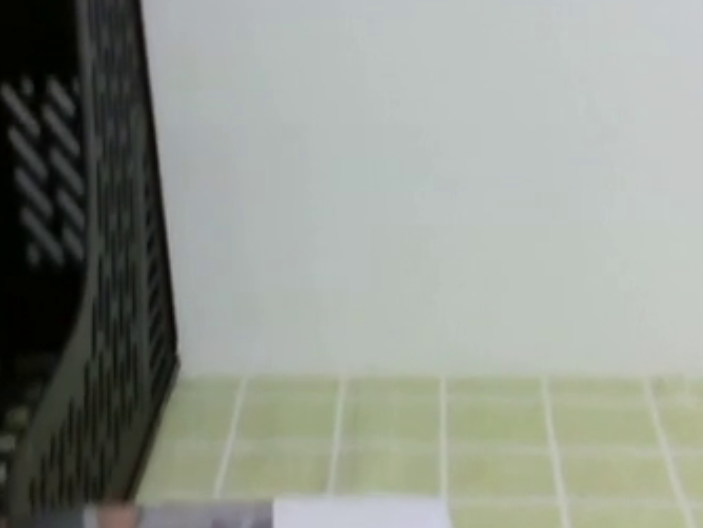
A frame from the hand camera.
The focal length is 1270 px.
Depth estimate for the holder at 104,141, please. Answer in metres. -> 0.451 metres
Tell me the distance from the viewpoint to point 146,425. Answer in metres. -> 0.514 metres
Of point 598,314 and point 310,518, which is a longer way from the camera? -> point 598,314
